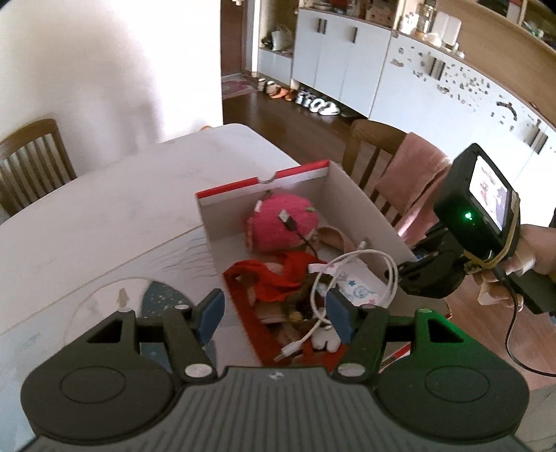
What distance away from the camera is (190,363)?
62mm

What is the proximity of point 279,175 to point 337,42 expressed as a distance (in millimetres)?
2053

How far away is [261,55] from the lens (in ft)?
8.120

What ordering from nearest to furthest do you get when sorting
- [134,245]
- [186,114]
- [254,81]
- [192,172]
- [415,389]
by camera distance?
[415,389]
[134,245]
[192,172]
[186,114]
[254,81]

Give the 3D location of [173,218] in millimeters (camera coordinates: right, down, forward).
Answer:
(-177, -23, 426)

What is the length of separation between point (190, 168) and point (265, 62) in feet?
8.790

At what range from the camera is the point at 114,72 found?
0.806 meters

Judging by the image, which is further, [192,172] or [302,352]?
[192,172]

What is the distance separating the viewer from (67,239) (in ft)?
1.240

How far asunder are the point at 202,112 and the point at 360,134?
0.937 metres

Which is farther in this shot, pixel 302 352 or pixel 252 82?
pixel 252 82

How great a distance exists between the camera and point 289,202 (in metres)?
0.336

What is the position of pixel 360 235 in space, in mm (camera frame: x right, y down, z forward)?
(123, 5, 366)

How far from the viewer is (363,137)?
2.254ft

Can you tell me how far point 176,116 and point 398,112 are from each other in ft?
5.009

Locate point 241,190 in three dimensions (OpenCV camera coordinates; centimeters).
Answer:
(-4.6, -5.6, 34.4)

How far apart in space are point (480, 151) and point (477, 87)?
1610mm

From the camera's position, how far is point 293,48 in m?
2.084

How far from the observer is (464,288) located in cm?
119.9

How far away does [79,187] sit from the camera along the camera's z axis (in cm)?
45.9

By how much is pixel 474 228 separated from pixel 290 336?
225 mm

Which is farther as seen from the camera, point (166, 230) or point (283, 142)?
point (283, 142)

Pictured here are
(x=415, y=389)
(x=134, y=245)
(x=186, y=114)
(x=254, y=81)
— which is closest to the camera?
(x=415, y=389)
